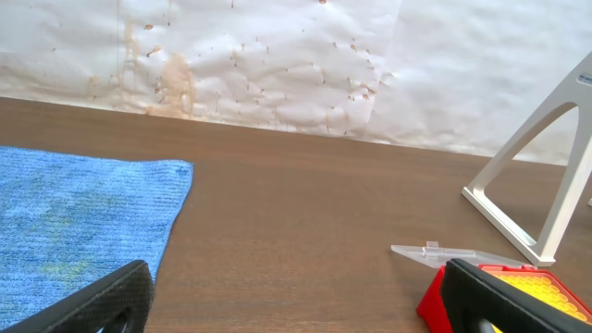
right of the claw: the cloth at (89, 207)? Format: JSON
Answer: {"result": false}
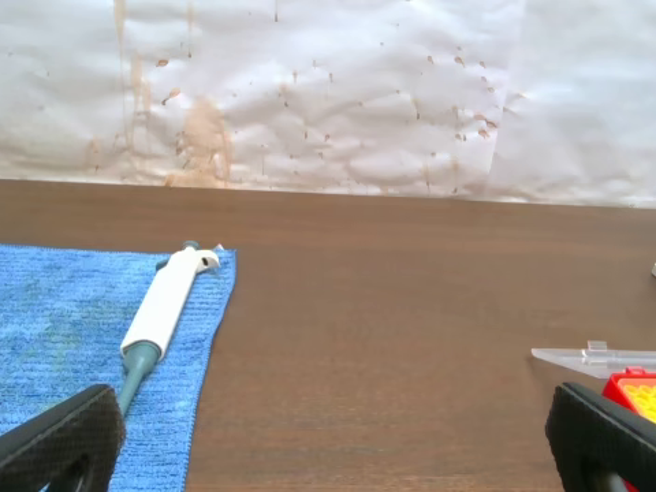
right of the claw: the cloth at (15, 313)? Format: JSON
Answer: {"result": false}
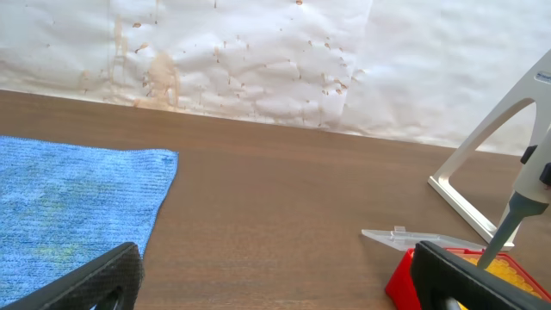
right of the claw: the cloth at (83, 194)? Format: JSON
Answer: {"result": false}
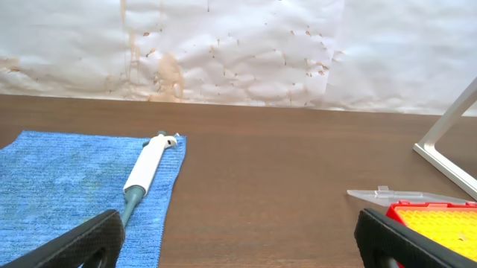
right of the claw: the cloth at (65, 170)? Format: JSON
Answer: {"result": false}
